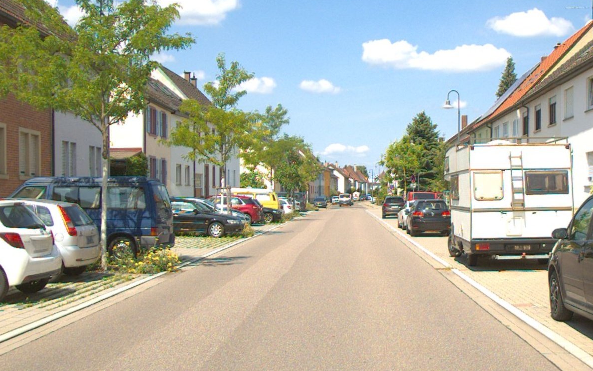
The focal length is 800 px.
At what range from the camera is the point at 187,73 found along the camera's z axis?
7831 centimetres

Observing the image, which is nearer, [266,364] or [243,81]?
[266,364]

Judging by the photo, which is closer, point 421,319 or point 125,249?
point 421,319

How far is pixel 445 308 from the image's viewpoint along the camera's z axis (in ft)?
36.9

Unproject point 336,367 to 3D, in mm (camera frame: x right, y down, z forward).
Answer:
(374, 1601, 7424)

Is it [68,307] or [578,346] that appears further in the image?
[68,307]

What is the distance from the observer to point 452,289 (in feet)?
45.1

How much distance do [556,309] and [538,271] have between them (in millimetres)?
5981

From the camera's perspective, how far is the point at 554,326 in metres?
9.49

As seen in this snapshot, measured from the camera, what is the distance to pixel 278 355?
7.99 metres

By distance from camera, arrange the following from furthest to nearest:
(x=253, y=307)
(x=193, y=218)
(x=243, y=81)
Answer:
1. (x=243, y=81)
2. (x=193, y=218)
3. (x=253, y=307)

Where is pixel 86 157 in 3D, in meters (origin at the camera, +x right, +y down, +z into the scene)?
(-9.47, -1.19, 37.41)

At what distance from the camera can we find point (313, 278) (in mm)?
15481

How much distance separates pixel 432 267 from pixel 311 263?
9.61 feet

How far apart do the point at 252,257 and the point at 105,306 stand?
910cm

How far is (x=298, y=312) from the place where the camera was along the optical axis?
35.7 ft

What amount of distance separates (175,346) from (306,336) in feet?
4.69

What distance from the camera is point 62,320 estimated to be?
10949 mm

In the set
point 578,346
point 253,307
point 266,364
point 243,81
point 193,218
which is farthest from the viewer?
point 243,81

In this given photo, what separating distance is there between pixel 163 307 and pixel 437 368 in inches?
226

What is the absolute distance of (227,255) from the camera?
22602 millimetres

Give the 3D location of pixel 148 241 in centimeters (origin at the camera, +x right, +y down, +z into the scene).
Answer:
(-344, 125, 1908)

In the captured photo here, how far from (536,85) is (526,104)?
2520mm
